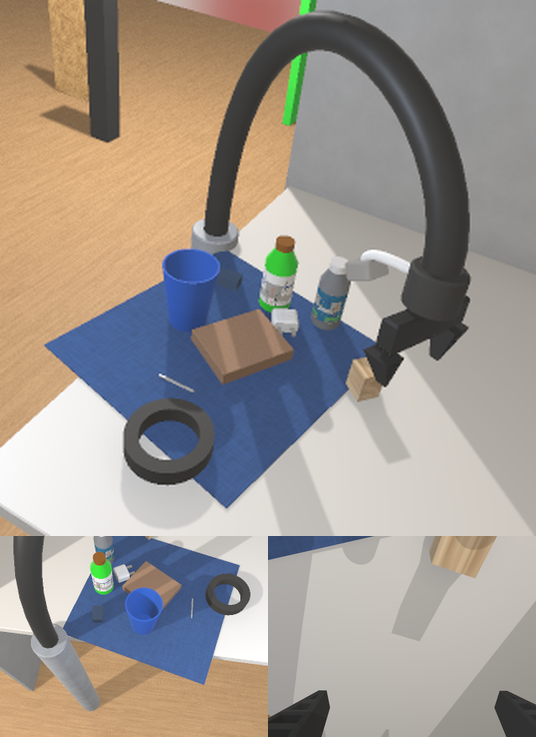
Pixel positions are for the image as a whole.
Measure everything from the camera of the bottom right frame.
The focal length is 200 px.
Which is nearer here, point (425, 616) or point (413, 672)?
point (425, 616)

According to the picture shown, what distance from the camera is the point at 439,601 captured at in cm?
21.8

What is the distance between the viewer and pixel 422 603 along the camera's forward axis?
0.221 m

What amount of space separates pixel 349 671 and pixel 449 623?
0.517 feet

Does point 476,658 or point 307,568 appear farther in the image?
point 476,658

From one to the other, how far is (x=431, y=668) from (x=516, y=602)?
5.07 inches

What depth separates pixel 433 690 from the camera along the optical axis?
0.295m

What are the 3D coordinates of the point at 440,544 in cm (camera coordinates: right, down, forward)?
(2.7, -6.5, 14.0)

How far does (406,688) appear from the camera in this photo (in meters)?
0.298

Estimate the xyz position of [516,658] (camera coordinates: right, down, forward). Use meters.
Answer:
(0.146, 0.027, 0.251)

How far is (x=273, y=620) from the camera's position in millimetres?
248

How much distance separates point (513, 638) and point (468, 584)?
9.0 centimetres

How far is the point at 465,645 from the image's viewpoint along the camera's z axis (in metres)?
0.247

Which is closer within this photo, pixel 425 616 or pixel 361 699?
pixel 425 616

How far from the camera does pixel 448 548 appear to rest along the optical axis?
0.141 m

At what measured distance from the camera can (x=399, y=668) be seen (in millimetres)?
276

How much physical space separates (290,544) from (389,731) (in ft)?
1.060
